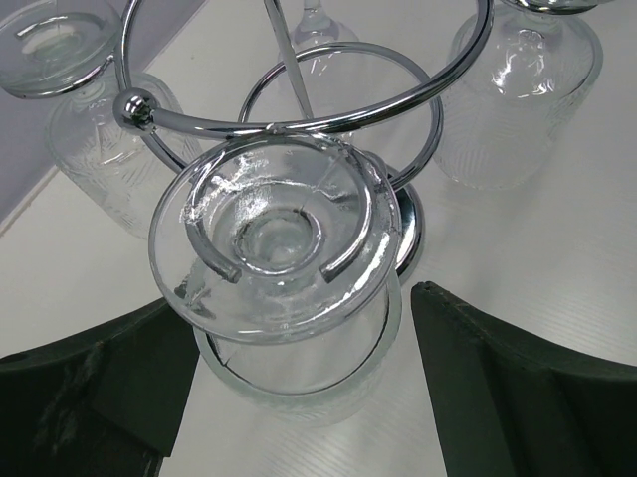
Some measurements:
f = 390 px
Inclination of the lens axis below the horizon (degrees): 64 deg
